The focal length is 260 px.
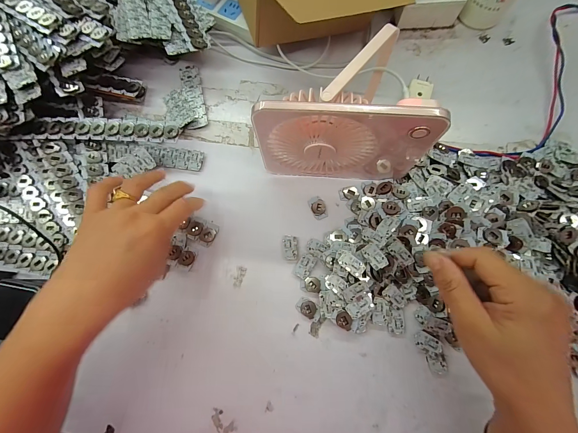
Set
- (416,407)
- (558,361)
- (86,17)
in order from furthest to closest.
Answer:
(86,17) → (416,407) → (558,361)

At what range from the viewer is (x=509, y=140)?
0.349 meters

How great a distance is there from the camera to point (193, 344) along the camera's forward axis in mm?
303

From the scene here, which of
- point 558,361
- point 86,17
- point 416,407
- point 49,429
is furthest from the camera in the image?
point 86,17

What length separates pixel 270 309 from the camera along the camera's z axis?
0.308 metres

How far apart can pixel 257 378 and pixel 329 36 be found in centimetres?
48.0

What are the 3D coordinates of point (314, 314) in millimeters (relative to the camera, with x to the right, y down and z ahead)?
(29, 114, 300)

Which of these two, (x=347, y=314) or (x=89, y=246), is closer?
(x=89, y=246)

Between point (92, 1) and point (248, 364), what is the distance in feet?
1.629

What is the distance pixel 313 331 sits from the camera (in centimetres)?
29.8

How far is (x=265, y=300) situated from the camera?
1.020 ft

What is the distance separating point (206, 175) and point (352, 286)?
0.780 ft

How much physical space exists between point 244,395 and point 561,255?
15.19 inches

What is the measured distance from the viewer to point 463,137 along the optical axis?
0.354 m

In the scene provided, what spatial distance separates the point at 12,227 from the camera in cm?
32.4

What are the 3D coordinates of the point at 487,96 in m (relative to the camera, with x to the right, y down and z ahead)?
(0.289, -0.174, 0.374)

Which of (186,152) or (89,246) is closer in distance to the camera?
(89,246)

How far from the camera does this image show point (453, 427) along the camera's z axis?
0.870 feet

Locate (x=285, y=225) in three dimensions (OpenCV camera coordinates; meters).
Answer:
(-0.004, 0.012, 0.328)

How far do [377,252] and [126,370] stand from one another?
32.3 centimetres

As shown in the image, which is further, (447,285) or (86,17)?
(86,17)

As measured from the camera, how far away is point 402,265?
0.980 ft

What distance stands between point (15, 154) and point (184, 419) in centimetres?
39.0
